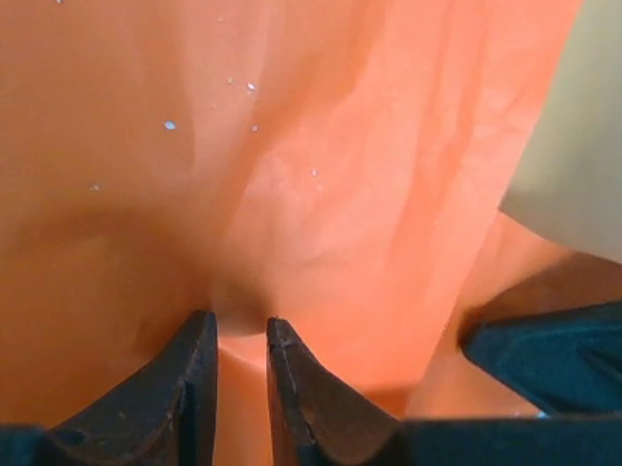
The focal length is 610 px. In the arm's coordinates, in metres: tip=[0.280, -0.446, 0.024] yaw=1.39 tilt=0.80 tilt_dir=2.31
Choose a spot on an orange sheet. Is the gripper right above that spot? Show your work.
Orange sheet: at (63, 117)
Where the gripper would land: (222, 315)
Gap right in the picture ≈ -0.037 m
Gap up in the picture ≈ 0.051 m
Picture right, in the arm's axes = (cos(yaw), sin(yaw)) = (cos(1.39), sin(1.39)) = (0.180, 0.984)
Picture up, in the arm's axes = (-sin(yaw), cos(yaw)) = (-0.984, 0.180)
Move = gap right × picture right + gap up × picture up = -0.037 × (0.180, 0.984) + 0.051 × (-0.984, 0.180) = (-0.057, -0.027) m
Target = tip + move = (0.280, -0.446) + (-0.057, -0.027) = (0.223, -0.473) m
Length of the move = √((-0.057)² + (-0.027)²) = 0.063 m
Lined up (within 0.02 m)? 0.063 ≥ 0.02, so no
